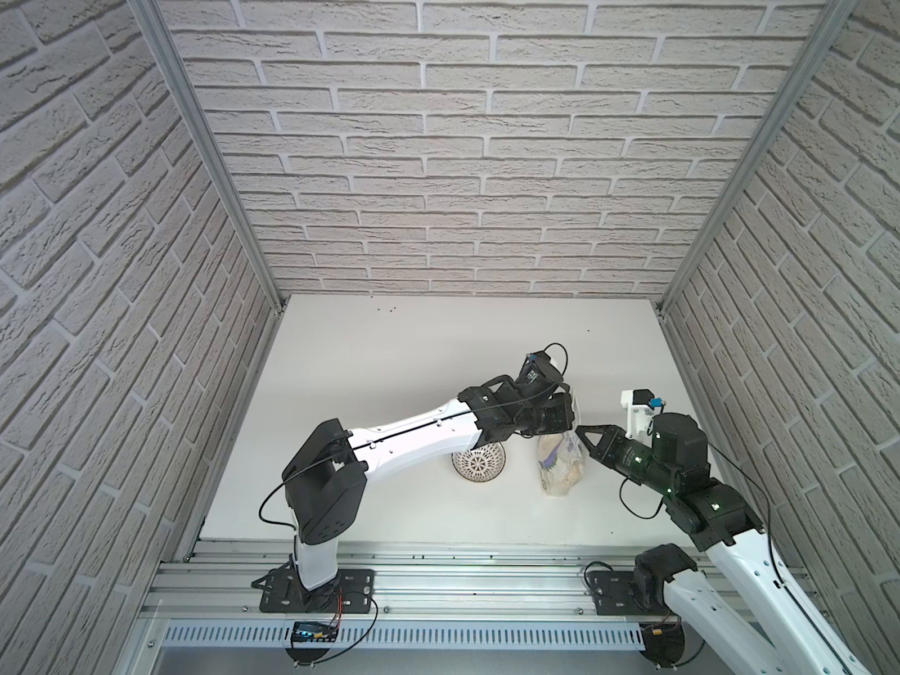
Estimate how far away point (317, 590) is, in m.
0.63
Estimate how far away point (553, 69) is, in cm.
78.4
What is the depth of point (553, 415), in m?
0.69
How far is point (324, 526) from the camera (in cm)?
46.1
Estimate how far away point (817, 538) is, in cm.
75.0
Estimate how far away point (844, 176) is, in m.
0.70
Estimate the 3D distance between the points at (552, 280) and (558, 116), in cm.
45.9
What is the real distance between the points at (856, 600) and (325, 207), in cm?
129.7
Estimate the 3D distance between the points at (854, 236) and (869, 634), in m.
0.65
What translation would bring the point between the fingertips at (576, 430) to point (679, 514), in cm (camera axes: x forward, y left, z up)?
-22.2, -6.8, -6.4
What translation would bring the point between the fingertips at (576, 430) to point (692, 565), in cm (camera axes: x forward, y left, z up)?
-11.4, -14.8, -19.0
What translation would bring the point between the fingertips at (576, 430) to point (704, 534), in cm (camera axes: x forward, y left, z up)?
-24.3, -8.8, -8.1
